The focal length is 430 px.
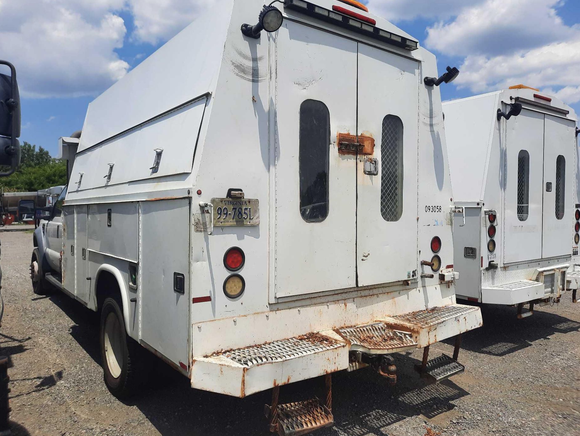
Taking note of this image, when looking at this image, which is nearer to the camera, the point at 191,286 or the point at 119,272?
the point at 191,286

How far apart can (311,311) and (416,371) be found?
1.33 m

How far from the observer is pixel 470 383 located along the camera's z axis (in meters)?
4.63

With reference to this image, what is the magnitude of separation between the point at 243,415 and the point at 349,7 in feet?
11.9

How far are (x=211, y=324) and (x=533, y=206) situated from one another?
5452 mm

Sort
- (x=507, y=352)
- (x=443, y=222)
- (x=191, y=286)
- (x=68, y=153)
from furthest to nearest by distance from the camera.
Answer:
1. (x=68, y=153)
2. (x=507, y=352)
3. (x=443, y=222)
4. (x=191, y=286)

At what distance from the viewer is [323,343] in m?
3.19

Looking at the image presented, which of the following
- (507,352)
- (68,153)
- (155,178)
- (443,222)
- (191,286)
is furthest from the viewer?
(68,153)

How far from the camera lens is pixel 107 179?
4.70 m

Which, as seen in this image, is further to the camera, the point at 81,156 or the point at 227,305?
the point at 81,156

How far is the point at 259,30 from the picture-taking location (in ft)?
10.0

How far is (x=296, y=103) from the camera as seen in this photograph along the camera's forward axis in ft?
11.1

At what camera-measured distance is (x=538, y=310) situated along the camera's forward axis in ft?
25.6

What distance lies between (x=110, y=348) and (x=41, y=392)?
809mm

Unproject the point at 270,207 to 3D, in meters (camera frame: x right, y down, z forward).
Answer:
(-0.14, -0.08, 3.26)

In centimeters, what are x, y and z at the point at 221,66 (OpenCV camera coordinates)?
(-48, -105, 302)

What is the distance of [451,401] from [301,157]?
279 centimetres

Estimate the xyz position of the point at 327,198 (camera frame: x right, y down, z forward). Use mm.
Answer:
(308, -158, 3563)

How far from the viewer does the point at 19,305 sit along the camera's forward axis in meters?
7.91

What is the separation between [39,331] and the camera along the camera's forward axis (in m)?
6.37

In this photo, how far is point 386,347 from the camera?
132 inches

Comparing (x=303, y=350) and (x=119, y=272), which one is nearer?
(x=303, y=350)

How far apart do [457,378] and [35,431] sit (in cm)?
412
